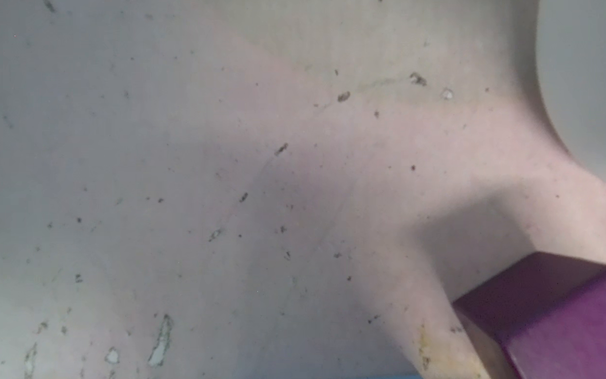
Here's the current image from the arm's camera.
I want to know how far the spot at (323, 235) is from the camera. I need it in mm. Its depth is about 96 millimetres.
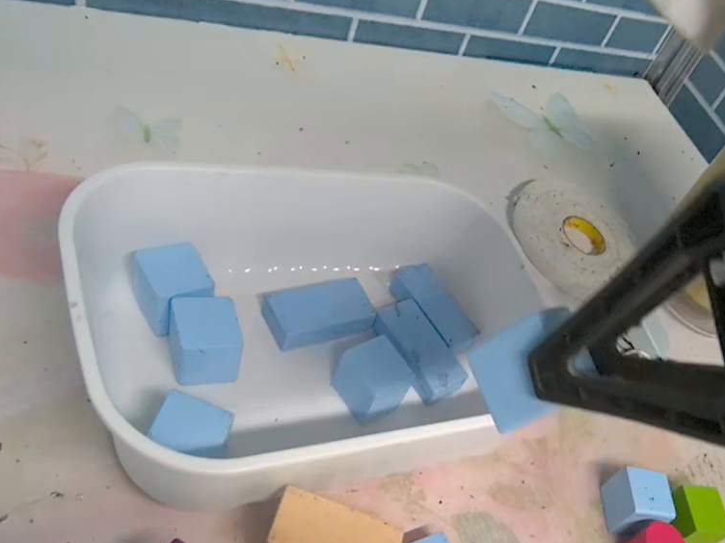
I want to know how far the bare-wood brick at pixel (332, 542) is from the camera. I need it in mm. Its depth is about 283 millimetres.
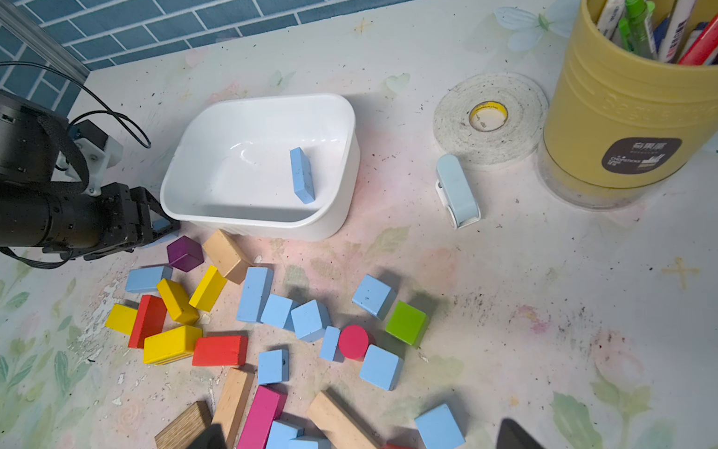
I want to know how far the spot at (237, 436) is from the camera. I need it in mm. Its depth is about 311 millimetres.
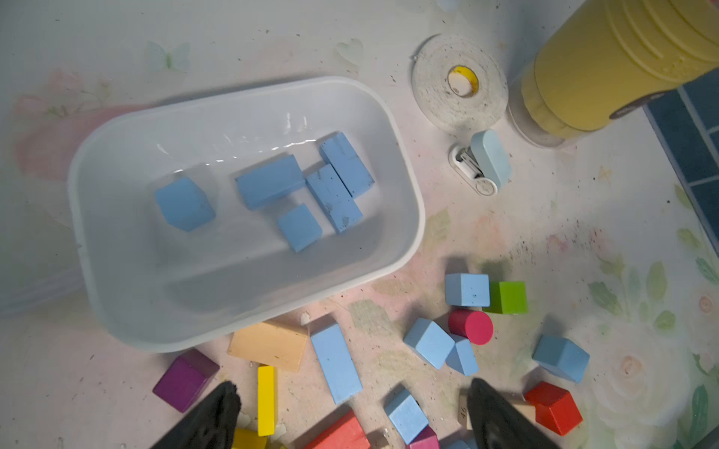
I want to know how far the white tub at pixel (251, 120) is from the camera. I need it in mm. Its depth is about 221 millimetres.
